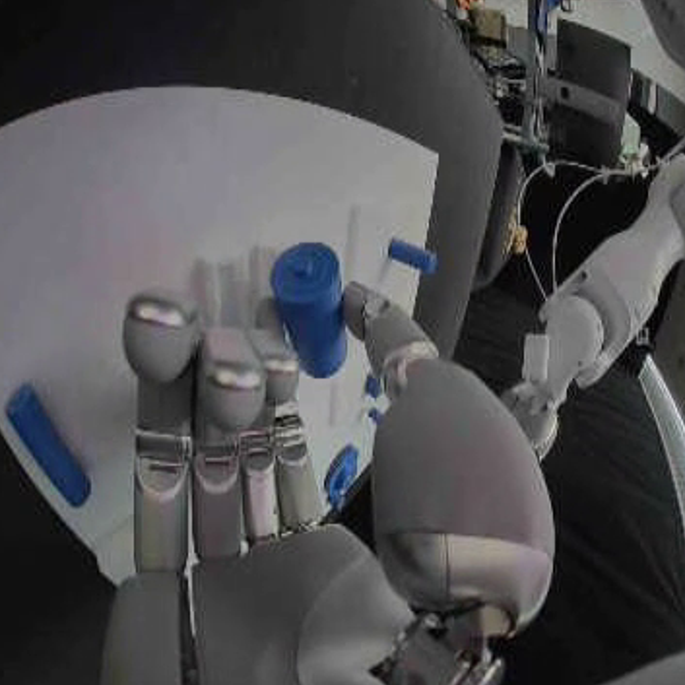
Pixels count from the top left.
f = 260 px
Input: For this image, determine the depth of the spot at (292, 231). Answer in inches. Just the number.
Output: 5.7
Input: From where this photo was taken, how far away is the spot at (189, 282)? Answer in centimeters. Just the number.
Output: 10.7
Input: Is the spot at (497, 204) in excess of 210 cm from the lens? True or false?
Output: False.
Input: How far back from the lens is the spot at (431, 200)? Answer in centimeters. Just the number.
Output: 27.3
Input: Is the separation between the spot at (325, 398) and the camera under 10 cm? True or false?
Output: False.
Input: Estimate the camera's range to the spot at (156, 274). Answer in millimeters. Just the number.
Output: 94
